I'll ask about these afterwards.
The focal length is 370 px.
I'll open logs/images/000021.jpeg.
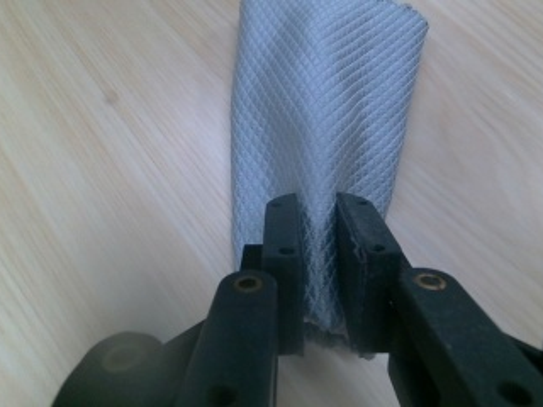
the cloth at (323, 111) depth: 0.112 meters
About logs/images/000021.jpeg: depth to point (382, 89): 0.126 meters
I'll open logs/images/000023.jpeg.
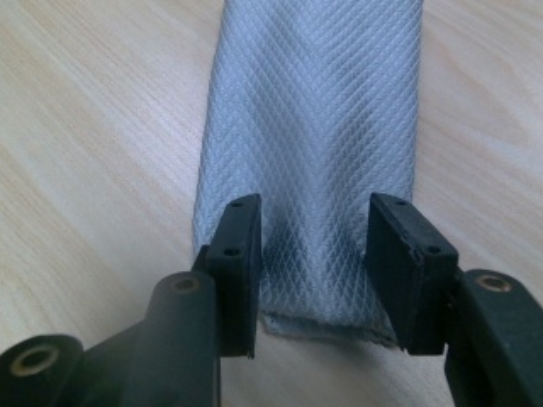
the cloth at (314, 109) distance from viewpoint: 0.113 meters
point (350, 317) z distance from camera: 0.094 meters
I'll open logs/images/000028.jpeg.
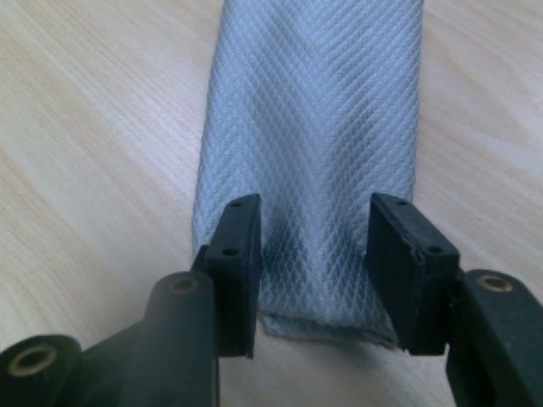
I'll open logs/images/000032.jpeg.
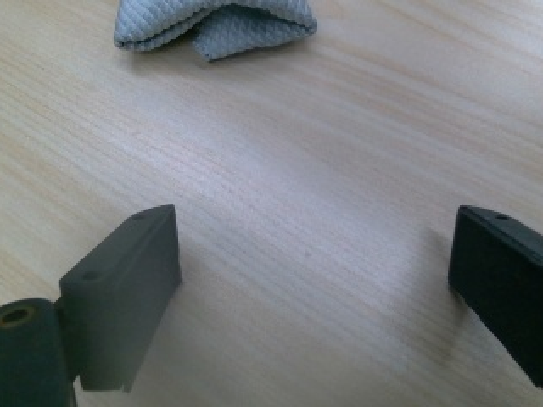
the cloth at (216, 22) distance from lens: 0.124 meters
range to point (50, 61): 0.134 meters
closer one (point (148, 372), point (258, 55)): point (148, 372)
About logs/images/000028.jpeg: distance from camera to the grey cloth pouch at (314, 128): 0.109 meters
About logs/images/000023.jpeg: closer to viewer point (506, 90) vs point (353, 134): point (353, 134)
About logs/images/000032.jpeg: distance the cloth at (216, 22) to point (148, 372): 0.109 meters
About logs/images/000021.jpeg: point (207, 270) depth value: 0.123 meters
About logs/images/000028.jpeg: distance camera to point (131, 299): 0.111 meters
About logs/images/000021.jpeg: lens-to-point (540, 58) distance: 0.157 meters
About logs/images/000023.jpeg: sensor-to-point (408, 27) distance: 0.132 meters
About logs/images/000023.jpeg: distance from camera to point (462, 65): 0.145 meters
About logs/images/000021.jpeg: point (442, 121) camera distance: 0.145 meters
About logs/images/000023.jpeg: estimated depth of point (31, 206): 0.123 meters
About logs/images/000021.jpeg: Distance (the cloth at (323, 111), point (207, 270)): 0.064 meters
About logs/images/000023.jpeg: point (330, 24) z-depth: 0.129 meters
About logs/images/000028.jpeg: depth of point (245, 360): 0.105 meters
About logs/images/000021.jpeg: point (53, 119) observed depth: 0.143 meters
